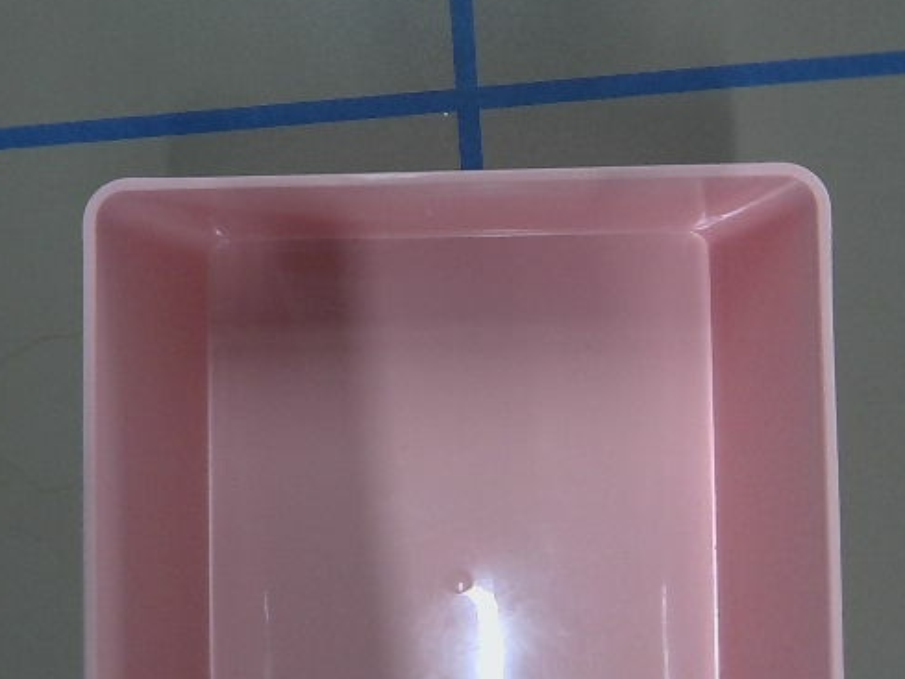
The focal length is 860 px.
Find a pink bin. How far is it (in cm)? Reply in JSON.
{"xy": [463, 450], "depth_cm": 37.8}
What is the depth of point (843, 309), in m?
0.374
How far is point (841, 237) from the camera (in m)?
0.375
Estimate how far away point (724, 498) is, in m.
0.364
